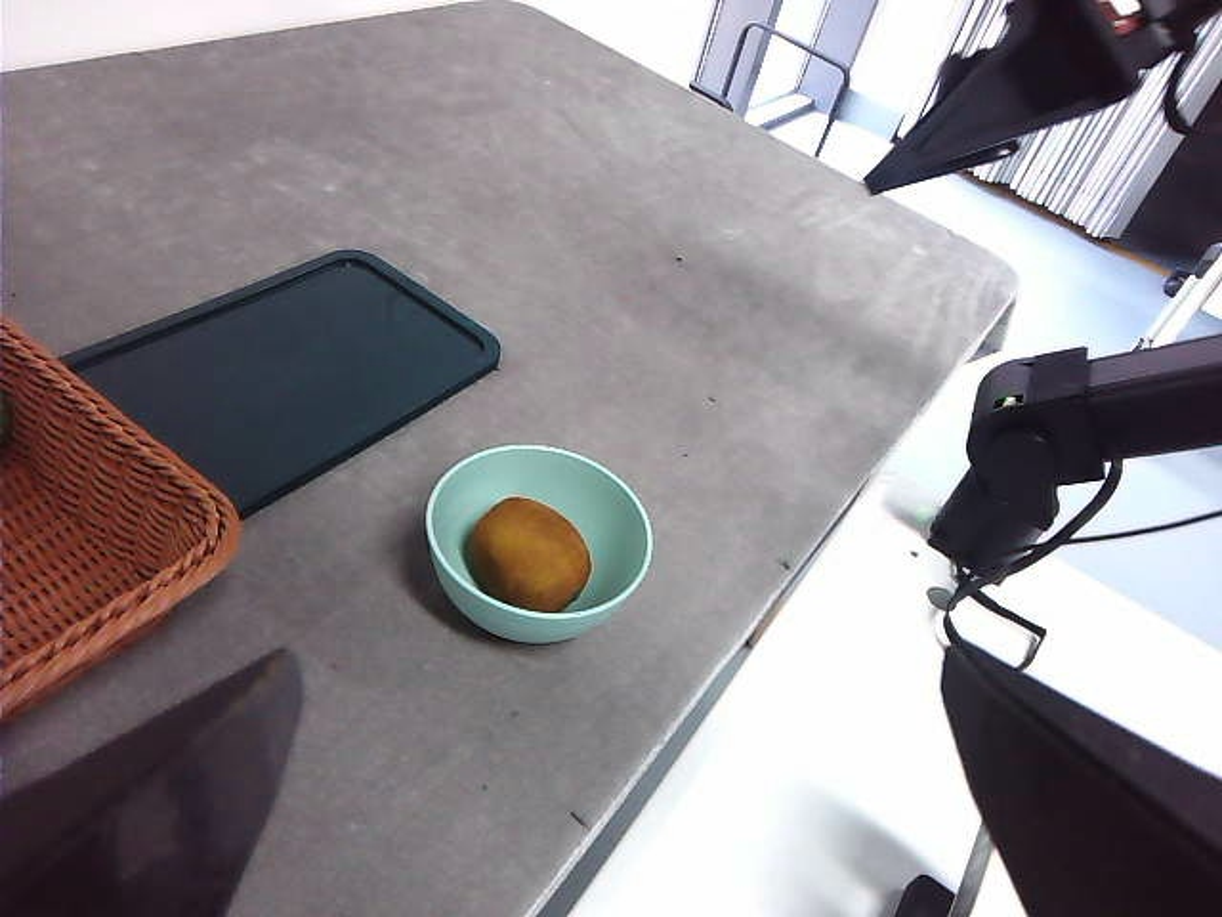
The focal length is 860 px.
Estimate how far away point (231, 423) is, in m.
0.525
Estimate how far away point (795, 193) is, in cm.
97.7
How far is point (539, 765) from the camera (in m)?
0.422
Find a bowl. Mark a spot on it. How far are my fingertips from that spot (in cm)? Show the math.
Where the fingertips would meet: at (632, 668), depth ≈ 12.3 cm
Bowl: at (575, 486), depth ≈ 50.6 cm
Forward = object depth − fingertip depth = 50.6 − 12.3 = 38.3 cm
Right of the fingertips ≈ -3.0 cm
Down from the fingertips ≈ -1.4 cm
Total distance = √(forward² + right² + down²) = √(38.3² + (-3.0)² + (-1.4)²) = 38.4 cm
